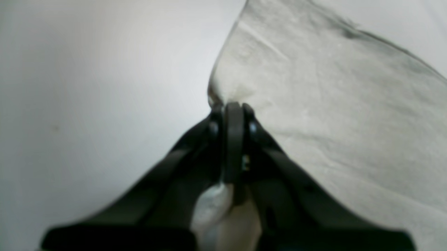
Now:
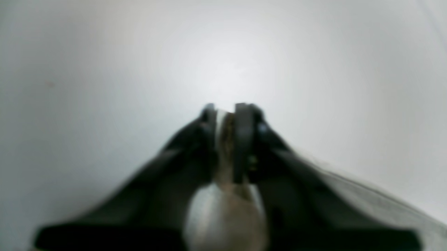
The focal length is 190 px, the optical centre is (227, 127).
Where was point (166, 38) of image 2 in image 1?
[165, 77]
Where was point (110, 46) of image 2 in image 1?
[113, 89]
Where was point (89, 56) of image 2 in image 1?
[93, 99]
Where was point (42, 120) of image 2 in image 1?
[50, 163]
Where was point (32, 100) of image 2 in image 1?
[41, 145]
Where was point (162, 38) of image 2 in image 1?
[161, 77]
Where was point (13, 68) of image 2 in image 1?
[24, 115]
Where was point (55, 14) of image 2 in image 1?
[62, 62]
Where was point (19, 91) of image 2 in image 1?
[30, 137]
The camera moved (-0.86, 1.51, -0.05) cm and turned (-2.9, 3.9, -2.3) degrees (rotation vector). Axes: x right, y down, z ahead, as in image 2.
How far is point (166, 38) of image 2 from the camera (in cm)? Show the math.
In image 1: (165, 77)
Lens distortion: small
With the camera's turn undone = (165, 77) rotated by (2.9, -3.9, 2.3) degrees = (152, 62)
Parallax in y = 62 - 38 = 24 px
Pixels from centre = 62 - 127 = -65 px
Depth = (focal length * move down - pixels from centre * move ahead) / parallax = (190 * 1.51 - (-65) * (-0.05)) / 24 = (286.9 - 3.25) / 24 = 283.65 / 24 = 11.8 cm
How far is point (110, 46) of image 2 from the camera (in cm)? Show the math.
In image 1: (113, 89)
Lens distortion: small
With the camera's turn undone = (113, 89) rotated by (2.9, -3.9, 2.3) degrees = (95, 72)
Parallax in y = 72 - 46 = 26 px
Pixels from centre = 72 - 127 = -55 px
Depth = (focal length * move down - pixels from centre * move ahead) / parallax = (190 * 1.51 - (-55) * (-0.05)) / 26 = (286.9 - 2.75) / 26 = 284.15 / 26 = 10.9 cm
